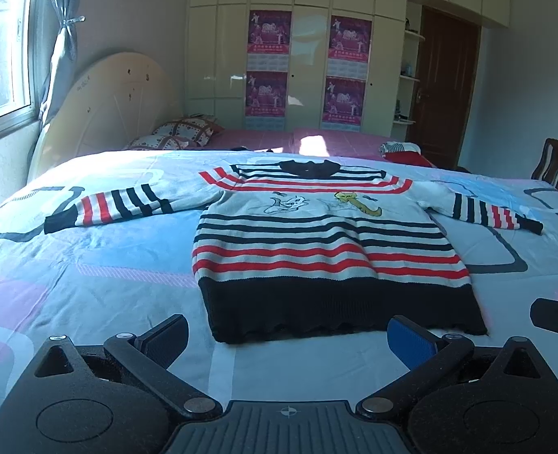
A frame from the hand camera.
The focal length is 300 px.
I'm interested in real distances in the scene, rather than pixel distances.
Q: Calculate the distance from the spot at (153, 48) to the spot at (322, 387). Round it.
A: 239 centimetres
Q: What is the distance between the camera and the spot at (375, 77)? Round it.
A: 264 centimetres
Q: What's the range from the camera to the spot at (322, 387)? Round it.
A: 25 centimetres
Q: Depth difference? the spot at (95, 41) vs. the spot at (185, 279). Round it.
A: 79 centimetres
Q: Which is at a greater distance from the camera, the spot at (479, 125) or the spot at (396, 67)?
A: the spot at (479, 125)
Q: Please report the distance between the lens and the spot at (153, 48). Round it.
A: 185 centimetres
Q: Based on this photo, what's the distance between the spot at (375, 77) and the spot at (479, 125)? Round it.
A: 160 centimetres
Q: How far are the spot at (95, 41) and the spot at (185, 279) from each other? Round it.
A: 158 centimetres
